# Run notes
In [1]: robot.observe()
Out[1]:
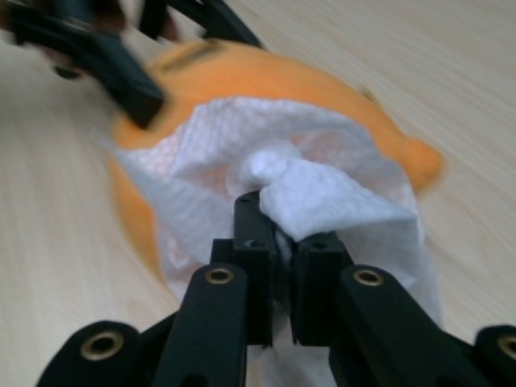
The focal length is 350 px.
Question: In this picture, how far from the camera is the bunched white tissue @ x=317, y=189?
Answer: about 9.1 cm

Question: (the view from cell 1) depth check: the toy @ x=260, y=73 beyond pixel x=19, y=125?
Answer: no

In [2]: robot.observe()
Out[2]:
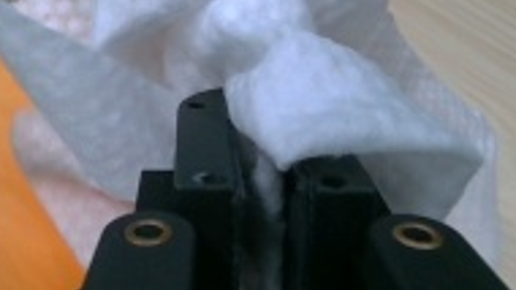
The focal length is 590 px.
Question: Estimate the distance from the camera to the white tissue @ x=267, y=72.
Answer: about 9.1 cm

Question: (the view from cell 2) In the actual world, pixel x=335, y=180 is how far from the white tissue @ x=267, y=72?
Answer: about 2.1 cm

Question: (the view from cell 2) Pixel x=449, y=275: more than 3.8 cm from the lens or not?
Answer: yes

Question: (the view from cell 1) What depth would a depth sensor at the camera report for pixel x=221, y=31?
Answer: about 18.2 cm

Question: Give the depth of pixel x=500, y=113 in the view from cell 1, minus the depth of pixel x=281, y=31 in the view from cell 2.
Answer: 17.4 cm

